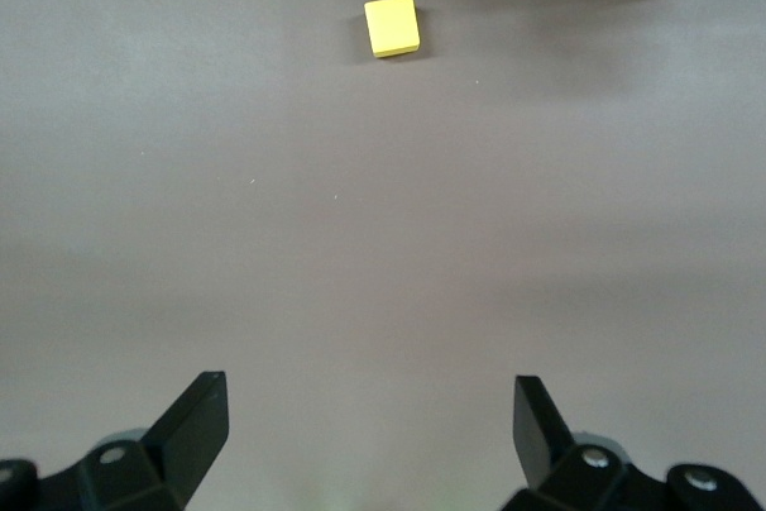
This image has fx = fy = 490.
* **range to the yellow block from gripper tips:** 418 mm
